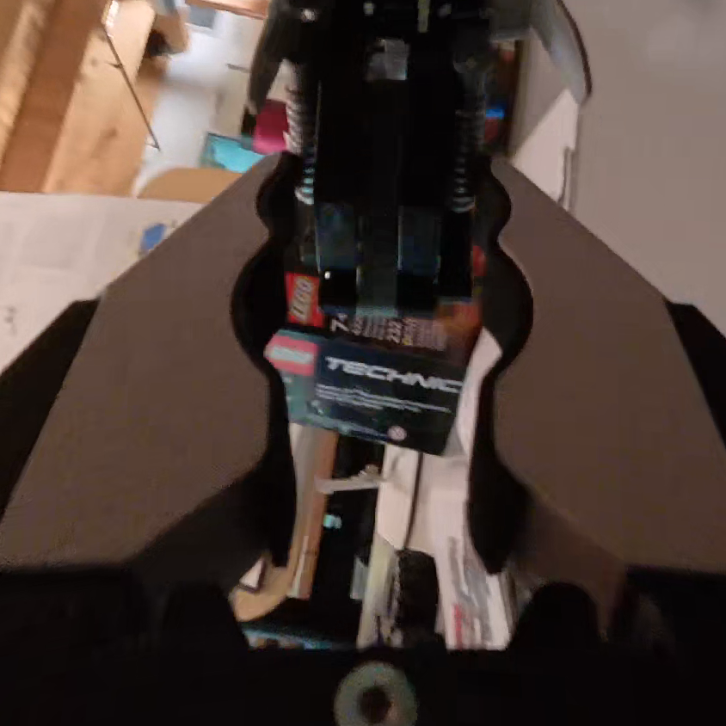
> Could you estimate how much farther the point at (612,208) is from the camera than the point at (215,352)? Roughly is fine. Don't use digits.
Eighteen centimetres.
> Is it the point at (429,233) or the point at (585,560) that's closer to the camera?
The point at (585,560).
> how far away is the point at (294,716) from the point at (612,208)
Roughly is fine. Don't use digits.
Twenty-six centimetres.
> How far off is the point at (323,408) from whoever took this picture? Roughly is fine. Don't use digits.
Forty-eight centimetres.
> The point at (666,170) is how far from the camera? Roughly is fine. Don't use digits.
Twenty-three centimetres.
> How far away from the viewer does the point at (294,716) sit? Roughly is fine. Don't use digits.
Six centimetres.
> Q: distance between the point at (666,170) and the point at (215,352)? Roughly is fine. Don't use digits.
Twenty centimetres.
